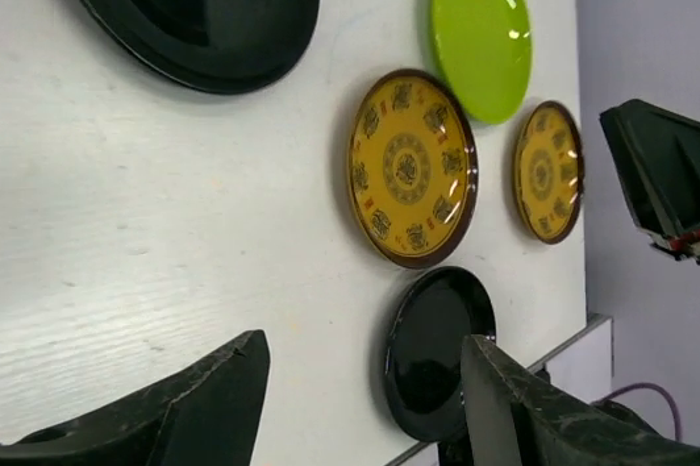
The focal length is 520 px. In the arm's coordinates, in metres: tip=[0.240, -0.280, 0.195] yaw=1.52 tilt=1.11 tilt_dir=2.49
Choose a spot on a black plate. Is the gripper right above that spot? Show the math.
Black plate: pixel (220, 28)
Spot straight below the gripper: (120, 305)
Offset right in the image ≈ 0.049 m
Offset up in the image ≈ 0.152 m
Image right, in the arm's axes = (cos(yaw), sin(yaw)) = (cos(1.52), sin(1.52)) = (0.051, 0.999)
Image up, in the arm's axes = (-sin(yaw), cos(yaw)) = (-0.999, 0.051)
Move = offset right · image right + offset up · image up = 0.049 · (0.051, 0.999) + 0.152 · (-0.999, 0.051) = (-0.149, 0.057) m
Target = tip + move = (0.240, -0.280) + (-0.149, 0.057) = (0.091, -0.223) m
Length of the move = √((-0.149)² + 0.057²) = 0.160 m
Lined up (within 0.02 m)? 0.160 ≥ 0.02, so no
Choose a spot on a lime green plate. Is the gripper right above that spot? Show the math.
Lime green plate: pixel (479, 12)
Spot straight below the gripper: (120, 305)
Offset right in the image ≈ 0.298 m
Offset up in the image ≈ 0.242 m
Image right, in the arm's axes = (cos(yaw), sin(yaw)) = (cos(1.52), sin(1.52)) = (0.051, 0.999)
Image up, in the arm's axes = (-sin(yaw), cos(yaw)) = (-0.999, 0.051)
Move = offset right · image right + offset up · image up = 0.298 · (0.051, 0.999) + 0.242 · (-0.999, 0.051) = (-0.227, 0.310) m
Target = tip + move = (0.240, -0.280) + (-0.227, 0.310) = (0.013, 0.030) m
Length of the move = √((-0.227)² + 0.310²) = 0.384 m
Lined up (within 0.02 m)? 0.384 ≥ 0.02, so no
